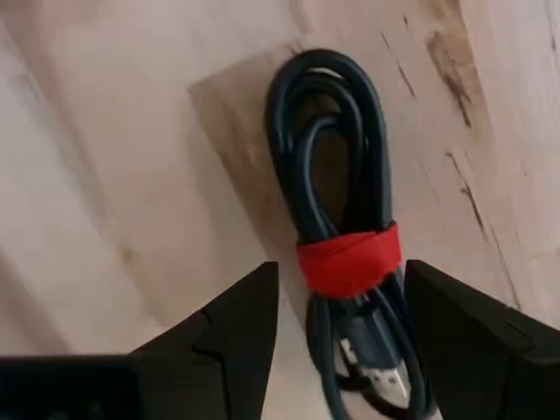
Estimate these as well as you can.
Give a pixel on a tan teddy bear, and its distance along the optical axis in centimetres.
not found
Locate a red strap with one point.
(349, 264)
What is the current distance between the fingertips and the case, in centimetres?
not in this picture
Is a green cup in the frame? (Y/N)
N
